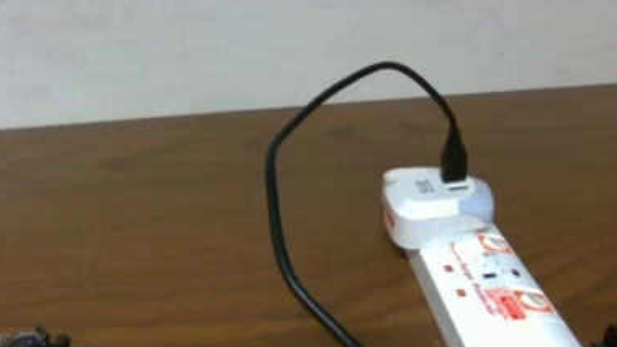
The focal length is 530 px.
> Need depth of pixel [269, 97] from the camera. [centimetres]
It's 61.5 cm away.
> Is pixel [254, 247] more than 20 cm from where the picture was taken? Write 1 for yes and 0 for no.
1
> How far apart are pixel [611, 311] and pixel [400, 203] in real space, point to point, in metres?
roughly 0.148 m
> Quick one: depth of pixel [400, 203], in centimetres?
The depth is 35.9 cm.
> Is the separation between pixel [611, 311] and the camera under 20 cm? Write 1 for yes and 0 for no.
0
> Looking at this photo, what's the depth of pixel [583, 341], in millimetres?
Its depth is about 306 mm.
